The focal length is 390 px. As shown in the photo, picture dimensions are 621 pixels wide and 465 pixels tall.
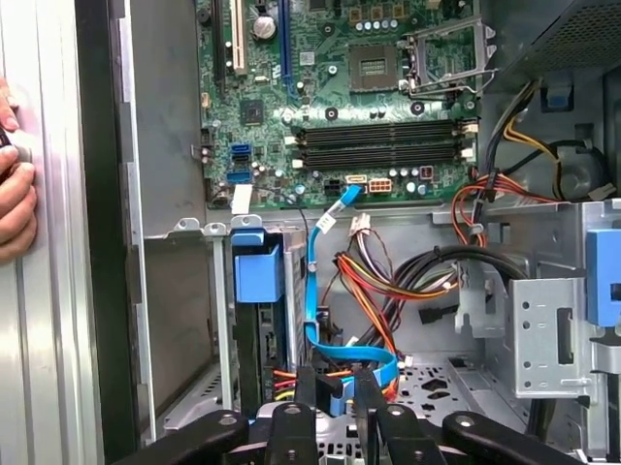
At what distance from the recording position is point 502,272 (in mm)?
260

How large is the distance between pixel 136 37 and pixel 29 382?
36.8 centimetres

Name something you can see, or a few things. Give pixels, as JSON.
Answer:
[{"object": "flat blue data cable", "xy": [311, 291]}]

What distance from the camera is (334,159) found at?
1.108 ft

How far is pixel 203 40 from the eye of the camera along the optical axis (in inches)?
13.85

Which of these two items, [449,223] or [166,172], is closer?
[166,172]

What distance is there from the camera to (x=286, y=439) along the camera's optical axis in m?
0.10

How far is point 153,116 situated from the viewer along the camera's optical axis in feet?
0.90

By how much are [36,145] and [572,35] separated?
472 mm

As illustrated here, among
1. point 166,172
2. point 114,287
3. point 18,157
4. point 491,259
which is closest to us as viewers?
point 114,287

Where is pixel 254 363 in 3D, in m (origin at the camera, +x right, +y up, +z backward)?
(-0.032, -0.072, -0.217)

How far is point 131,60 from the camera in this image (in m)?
0.20

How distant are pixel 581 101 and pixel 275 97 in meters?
0.27

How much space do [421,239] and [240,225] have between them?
0.20 meters

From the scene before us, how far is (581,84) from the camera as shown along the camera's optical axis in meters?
0.33

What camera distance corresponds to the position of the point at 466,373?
1.086ft

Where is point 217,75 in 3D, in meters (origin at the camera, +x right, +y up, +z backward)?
(-0.084, 0.147, -0.345)

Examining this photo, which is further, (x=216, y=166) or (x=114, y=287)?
(x=216, y=166)
